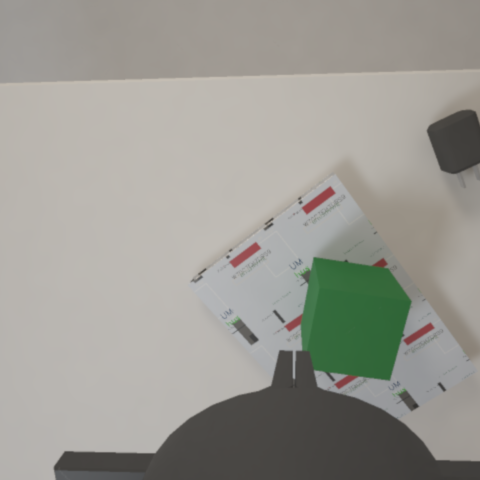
Hey, is the plug within 300 mm of your fingertips right now? (yes/no)
yes
Does reaching the book mean moving the hand left or right?
Going by the photo, left.
What is the full left/right, up/down, forward/back move of the jaws toward the spot at (146, 114), in mm?
Shift 111 mm left, 105 mm up and 168 mm forward.
what's the forward distance to the book from the fingertips along the tool axis
Measure in mm.
It's 153 mm.
Please say distance from gripper finger tip until the cube. Measure in mm.
104 mm, roughly.
Under 480 mm from my fingertips to the spot at (104, 109)? (yes/no)
yes
